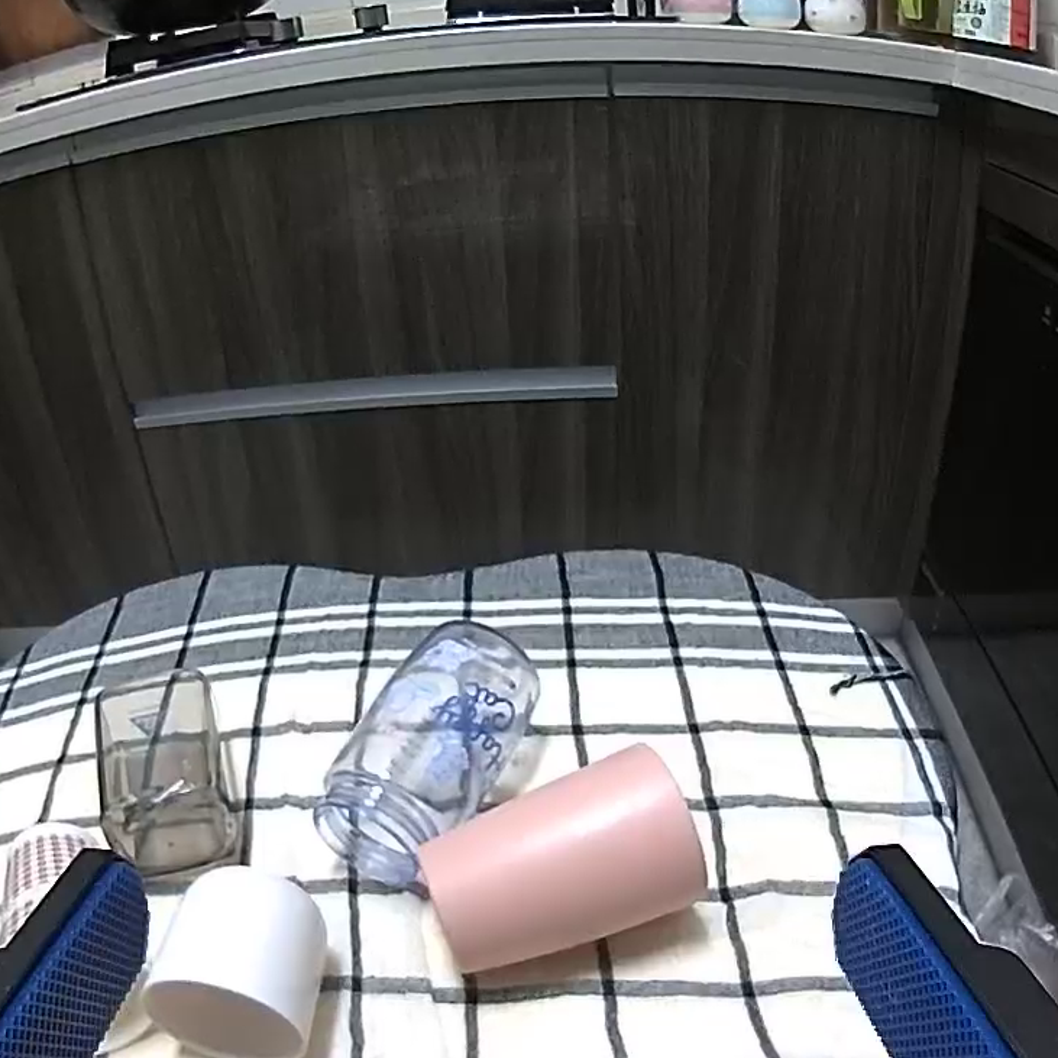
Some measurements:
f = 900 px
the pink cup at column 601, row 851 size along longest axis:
11 centimeters
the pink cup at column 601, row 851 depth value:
34 centimeters
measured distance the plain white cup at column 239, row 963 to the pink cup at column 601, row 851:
15 centimeters
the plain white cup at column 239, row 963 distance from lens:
31 centimeters
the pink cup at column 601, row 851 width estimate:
7 centimeters
